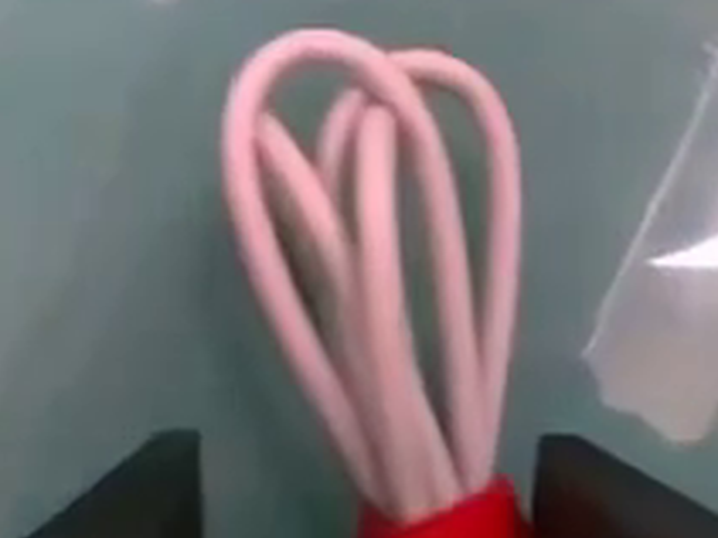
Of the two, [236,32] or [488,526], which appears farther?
[236,32]

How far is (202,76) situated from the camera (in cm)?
12.7

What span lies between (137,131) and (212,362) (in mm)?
28

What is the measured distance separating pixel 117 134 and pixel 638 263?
60 millimetres

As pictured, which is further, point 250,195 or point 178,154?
point 178,154

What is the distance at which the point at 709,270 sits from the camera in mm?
123

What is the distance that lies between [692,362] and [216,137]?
0.06m

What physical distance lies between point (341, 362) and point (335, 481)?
0.065 feet

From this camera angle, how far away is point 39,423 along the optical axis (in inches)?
4.69

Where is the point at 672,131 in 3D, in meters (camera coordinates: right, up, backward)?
(0.035, 0.015, -0.126)

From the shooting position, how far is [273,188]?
10.5 centimetres

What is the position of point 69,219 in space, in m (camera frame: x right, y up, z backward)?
(-0.033, 0.005, -0.122)

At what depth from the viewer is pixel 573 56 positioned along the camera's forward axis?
0.13 meters

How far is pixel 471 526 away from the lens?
0.10 meters

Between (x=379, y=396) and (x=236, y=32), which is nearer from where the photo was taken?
(x=379, y=396)

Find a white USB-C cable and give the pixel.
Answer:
(376,325)

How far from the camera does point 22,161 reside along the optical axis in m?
0.12

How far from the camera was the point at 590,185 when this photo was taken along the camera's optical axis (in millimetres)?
125
